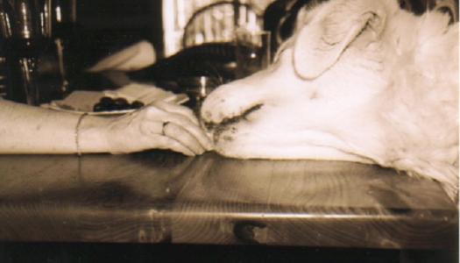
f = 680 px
how far is it the point at column 336, row 133 to the beaded bracelet near column 78, row 133
[A] 24cm
[B] 35cm
B
The beaded bracelet is how far from the camera?
[A] 94cm
[B] 153cm
[C] 412cm
[D] 251cm
A
How far does the camera sit from the point at column 415, row 159?
[A] 84cm
[B] 59cm
A
Estimate the true distance between the point at column 415, row 159 and the point at column 219, row 129.
[A] 41cm
[B] 26cm
[C] 64cm
B
depth check: the point at column 402, row 201 beyond the point at column 219, row 129?
[A] No
[B] Yes
A
what is distance of the point at column 336, row 133 to the camera
[A] 44cm
[B] 88cm
B
